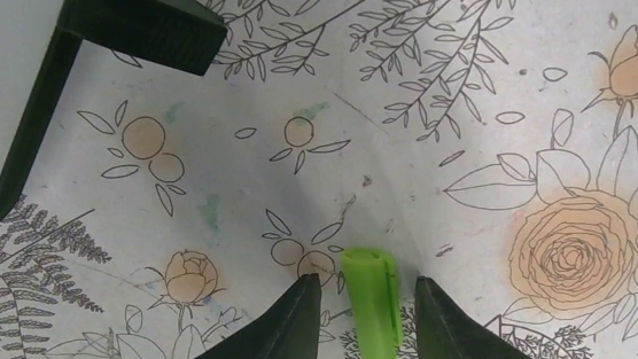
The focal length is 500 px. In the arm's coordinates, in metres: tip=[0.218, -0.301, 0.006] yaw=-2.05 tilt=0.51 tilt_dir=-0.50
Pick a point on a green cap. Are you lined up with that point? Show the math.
Green cap: at (376, 327)
Going straight down, the gripper lands at: (369, 285)
Offset right in the picture ≈ 0.002 m
Offset up in the picture ≈ -0.011 m
Picture right, in the arm's axes = (cos(yaw), sin(yaw)) = (cos(-2.05), sin(-2.05)) = (-0.461, -0.887)
Picture up, in the arm's axes = (-sin(yaw), cos(yaw)) = (0.887, -0.461)
Move = offset right × picture right + offset up × picture up = 0.002 × (-0.461, -0.887) + (-0.011) × (0.887, -0.461) = (-0.011, 0.003) m
New position = tip + move = (0.218, -0.301) + (-0.011, 0.003) = (0.207, -0.298) m
Length of the move = √((-0.011)² + 0.003²) = 0.011 m
Lined up (within 0.02 m)? 0.011 < 0.02, so yes
